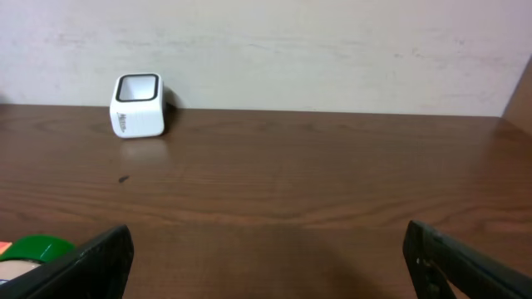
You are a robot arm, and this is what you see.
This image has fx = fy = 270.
The green lid seen at [39, 248] relative to the end effector axis, up/down, as seen from the wrist camera? Use a full sentence. Answer: To bring the jaws onto the green lid seen at [39, 248] vertically in the wrist view, the gripper should travel 8.7 cm down.
quick check: the green lid seen at [39, 248] left or right of the tool tip
Use a full sentence. Answer: To center on the green lid seen at [39, 248], the arm must translate left.
